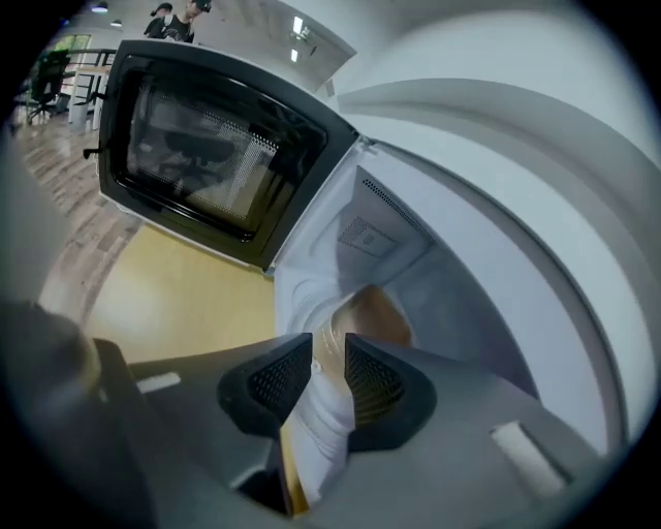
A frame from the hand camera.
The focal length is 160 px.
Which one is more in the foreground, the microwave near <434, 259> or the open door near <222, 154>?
Looks like the open door.
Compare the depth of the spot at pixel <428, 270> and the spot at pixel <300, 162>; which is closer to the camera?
The spot at pixel <300, 162> is closer to the camera.
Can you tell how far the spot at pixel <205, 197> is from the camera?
Somewhere near 17.1 cm.
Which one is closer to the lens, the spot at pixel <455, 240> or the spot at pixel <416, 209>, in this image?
The spot at pixel <455, 240> is nearer the lens.
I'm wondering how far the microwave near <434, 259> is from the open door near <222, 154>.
I get 40.8 cm.
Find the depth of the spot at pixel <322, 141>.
The camera is 14.0 cm from the spot at pixel <322, 141>.
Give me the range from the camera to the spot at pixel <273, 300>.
The spot at pixel <273, 300> sits about 24.1 cm away.
